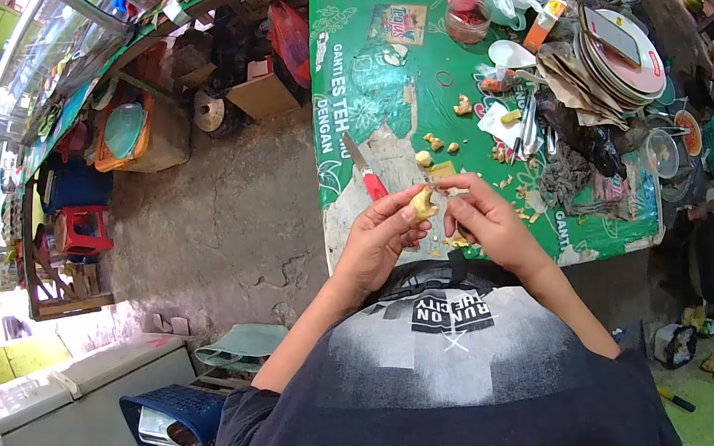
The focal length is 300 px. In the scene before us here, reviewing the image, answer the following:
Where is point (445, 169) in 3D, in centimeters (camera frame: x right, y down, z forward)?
(15.6, -9.5, 51.4)

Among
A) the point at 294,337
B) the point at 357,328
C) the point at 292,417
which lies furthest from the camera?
the point at 294,337

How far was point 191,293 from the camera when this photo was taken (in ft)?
5.10

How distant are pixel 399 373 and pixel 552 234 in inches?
16.55

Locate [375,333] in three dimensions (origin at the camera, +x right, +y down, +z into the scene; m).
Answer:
(0.015, 0.095, 0.247)

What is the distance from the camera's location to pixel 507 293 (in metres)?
0.27

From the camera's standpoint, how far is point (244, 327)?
1471mm

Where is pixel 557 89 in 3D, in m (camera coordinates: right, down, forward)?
(0.307, -0.212, 0.364)

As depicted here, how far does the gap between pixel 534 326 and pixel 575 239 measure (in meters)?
0.36

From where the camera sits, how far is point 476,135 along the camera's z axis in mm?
501

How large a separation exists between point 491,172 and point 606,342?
1.133 ft

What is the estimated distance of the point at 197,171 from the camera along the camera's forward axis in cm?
155.7

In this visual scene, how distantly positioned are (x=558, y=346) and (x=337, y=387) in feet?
0.58

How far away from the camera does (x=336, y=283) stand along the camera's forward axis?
363 millimetres

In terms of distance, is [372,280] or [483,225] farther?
[372,280]

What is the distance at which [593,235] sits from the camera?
0.44 meters

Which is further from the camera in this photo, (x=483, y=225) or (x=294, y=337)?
(x=294, y=337)

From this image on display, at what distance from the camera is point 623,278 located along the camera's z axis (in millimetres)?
1037

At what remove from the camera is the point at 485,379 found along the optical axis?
19.7cm

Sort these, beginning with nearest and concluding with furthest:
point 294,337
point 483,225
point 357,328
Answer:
point 357,328, point 483,225, point 294,337

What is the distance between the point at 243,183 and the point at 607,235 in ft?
5.03

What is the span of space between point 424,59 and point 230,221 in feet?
4.30
